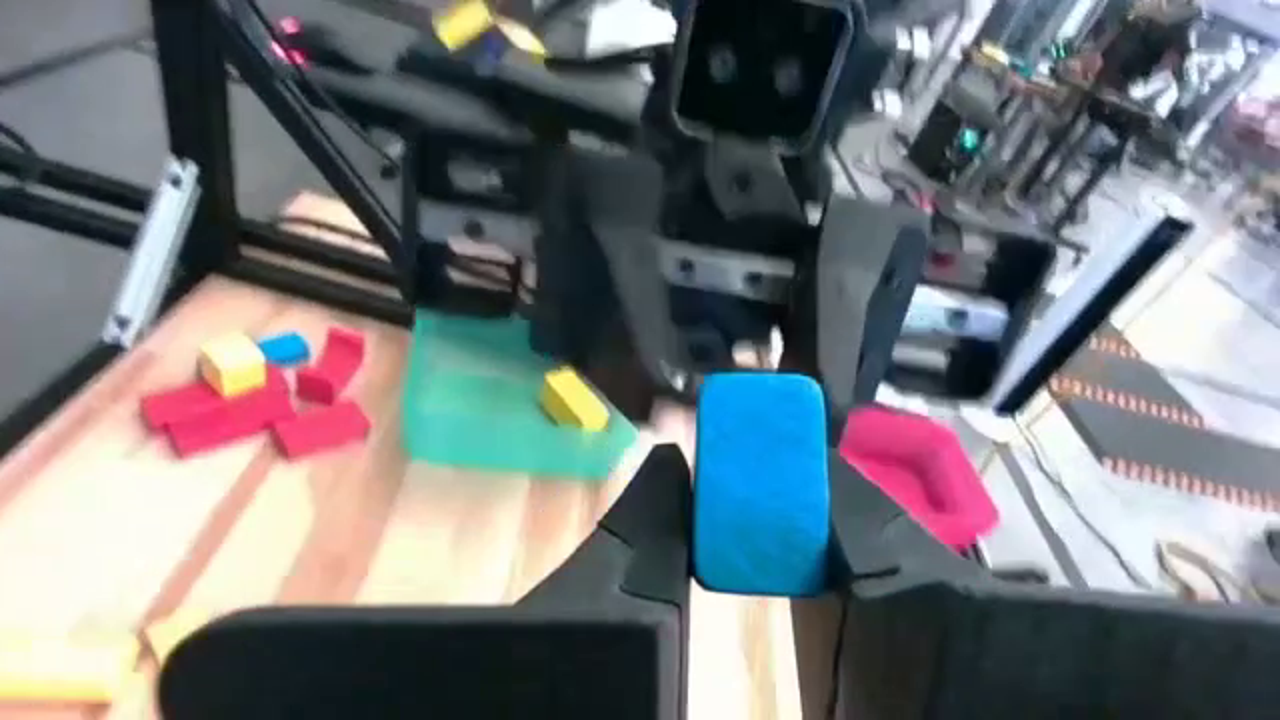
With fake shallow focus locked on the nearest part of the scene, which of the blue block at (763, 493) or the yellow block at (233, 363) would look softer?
the yellow block
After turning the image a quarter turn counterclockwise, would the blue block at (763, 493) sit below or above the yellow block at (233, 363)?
above
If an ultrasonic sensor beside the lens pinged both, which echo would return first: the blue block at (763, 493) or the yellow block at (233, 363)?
the blue block
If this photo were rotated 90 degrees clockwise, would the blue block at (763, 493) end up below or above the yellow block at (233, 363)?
below
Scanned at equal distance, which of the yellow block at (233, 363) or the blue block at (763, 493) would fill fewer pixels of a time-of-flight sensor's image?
the blue block
